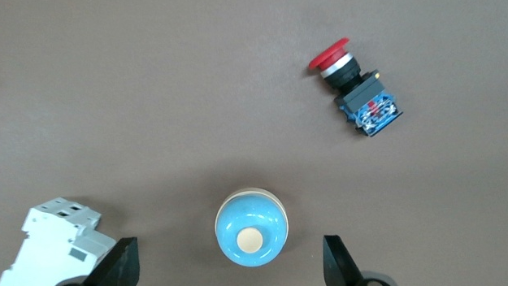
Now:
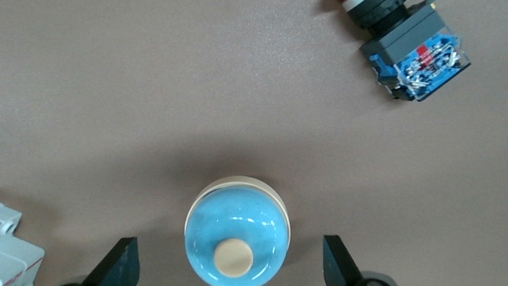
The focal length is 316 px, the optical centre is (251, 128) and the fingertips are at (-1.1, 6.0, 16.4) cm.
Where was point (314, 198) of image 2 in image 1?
[305, 203]
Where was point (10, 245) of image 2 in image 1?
[95, 236]
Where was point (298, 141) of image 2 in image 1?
[293, 163]
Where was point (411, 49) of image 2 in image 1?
[364, 103]
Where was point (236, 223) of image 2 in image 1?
[250, 218]
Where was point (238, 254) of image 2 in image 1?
[253, 238]
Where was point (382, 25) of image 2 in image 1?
[345, 87]
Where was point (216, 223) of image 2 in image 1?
[237, 218]
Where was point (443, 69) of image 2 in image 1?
[385, 116]
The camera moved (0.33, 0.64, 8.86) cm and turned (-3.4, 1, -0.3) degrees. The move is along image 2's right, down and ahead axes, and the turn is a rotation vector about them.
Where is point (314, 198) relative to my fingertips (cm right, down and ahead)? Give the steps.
Match in image 1: (305, 203)
Lens distortion: small, but the parallax is too slight for a reliable depth
Depth ≈ 19.7 cm
Right of the camera = (x − centre x) × depth / focal length = (314 − 251) × 19.7 / 316 = 3.9 cm
Down from the camera = (y − centre y) × depth / focal length = (198 − 128) × 19.7 / 316 = 4.4 cm
From the fingertips = (right, down, depth) − fingertips = (3.9, 4.4, 19.7) − (-1.1, 6.0, 16.4) = (5.0, -1.6, 3.3) cm
Is that point where the fingertips would close? no
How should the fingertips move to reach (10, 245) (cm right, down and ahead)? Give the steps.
Match in image 1: (95, 236)
Lens distortion: small
Corrected for the turn = (95, 236) rotated by (3.4, -1, 0.3) degrees = (90, 215)
Shift in x = 90 − 10 = 80 px
Pixels from centre = 90 − 251 = -161 px
Depth = (focal length × move right − pixels from centre × move ahead) / shift = (316 × 0.33 − (-161) × 8.86) / 80 = (104.28 − (-1426.46)) / 80 = 1530.74 / 80 = 19.1 cm
Right of the camera ≈ -14.7 cm
Down from the camera ≈ 7.2 cm
From the fingertips = (right, down, depth) − fingertips = (-14.7, 7.2, 19.1) − (-1.1, 6.0, 16.4) = (-13.6, 1.2, 2.7) cm
Is that point where the fingertips would close? no
